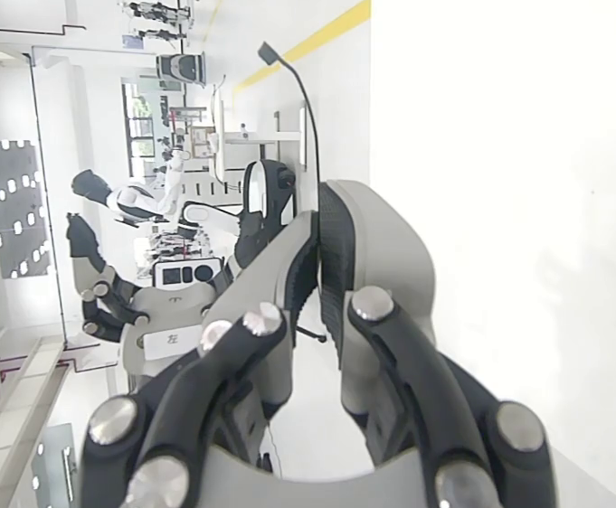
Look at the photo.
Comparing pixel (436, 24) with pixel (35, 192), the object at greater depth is pixel (35, 192).
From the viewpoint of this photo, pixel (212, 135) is 269 cm away.
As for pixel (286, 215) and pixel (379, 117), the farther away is pixel (286, 215).
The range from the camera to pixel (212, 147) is 276 cm.
